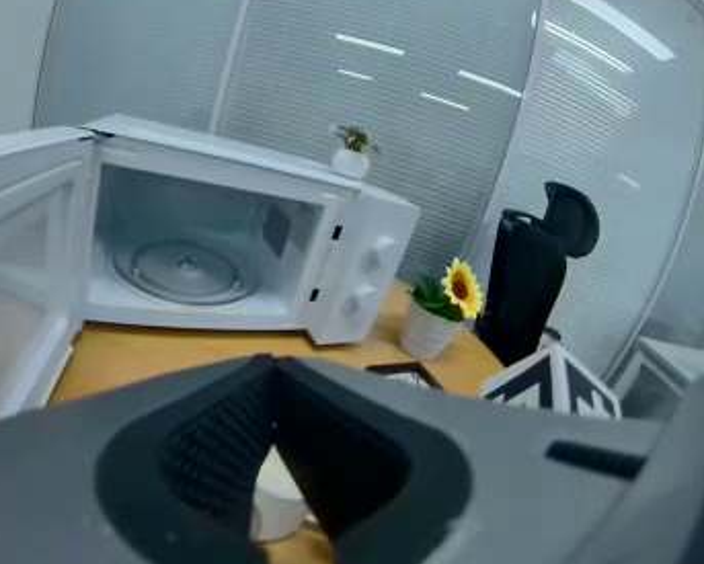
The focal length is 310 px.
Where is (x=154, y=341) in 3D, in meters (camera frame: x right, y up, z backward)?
(-0.250, -0.090, -0.360)

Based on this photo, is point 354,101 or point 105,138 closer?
point 105,138

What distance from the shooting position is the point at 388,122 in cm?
101.6

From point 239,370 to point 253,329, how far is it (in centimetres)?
37.1

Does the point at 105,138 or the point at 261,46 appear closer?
the point at 105,138

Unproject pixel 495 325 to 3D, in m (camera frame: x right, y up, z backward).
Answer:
(0.488, -0.157, -1.079)

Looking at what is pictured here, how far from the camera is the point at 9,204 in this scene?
4.15 inches

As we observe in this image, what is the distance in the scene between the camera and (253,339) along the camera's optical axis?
1.495 feet

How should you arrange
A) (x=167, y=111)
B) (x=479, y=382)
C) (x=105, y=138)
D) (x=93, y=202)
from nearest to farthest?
(x=105, y=138) → (x=93, y=202) → (x=479, y=382) → (x=167, y=111)

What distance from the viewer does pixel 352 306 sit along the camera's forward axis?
47.6cm

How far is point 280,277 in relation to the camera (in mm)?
498

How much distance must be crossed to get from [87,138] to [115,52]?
1289 millimetres

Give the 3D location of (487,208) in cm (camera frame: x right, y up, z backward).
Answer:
(51.4, 25.6, -113.7)

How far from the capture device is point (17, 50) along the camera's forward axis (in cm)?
63.3

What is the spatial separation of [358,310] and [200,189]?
15.06 inches

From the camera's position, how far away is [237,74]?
0.914 metres

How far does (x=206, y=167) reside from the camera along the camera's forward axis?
0.949 feet

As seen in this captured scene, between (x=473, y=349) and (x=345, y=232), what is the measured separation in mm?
431

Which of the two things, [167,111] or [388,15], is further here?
[167,111]

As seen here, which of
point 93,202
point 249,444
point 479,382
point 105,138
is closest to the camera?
point 249,444

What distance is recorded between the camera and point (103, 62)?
0.829m

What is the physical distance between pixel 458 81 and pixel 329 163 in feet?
1.845

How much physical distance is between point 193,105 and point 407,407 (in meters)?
1.275
